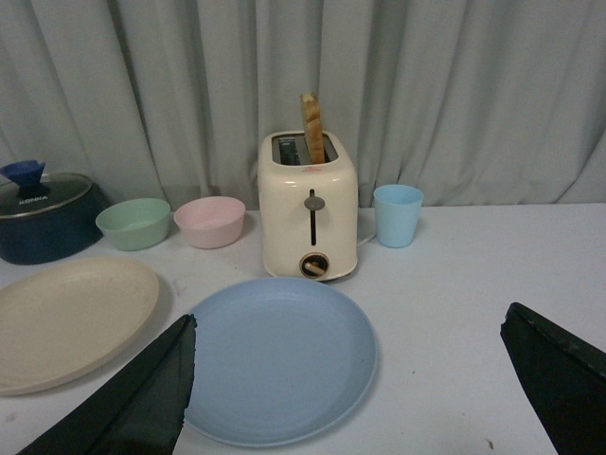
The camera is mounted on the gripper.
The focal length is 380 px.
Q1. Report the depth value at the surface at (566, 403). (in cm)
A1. 7.9 centimetres

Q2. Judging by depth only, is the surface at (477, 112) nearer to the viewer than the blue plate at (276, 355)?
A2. nope

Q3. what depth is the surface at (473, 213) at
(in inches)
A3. 27.6 inches

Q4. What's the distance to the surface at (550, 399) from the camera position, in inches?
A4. 3.3 inches

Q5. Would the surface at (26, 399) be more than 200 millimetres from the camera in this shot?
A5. yep

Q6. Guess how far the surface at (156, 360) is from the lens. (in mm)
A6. 80 millimetres

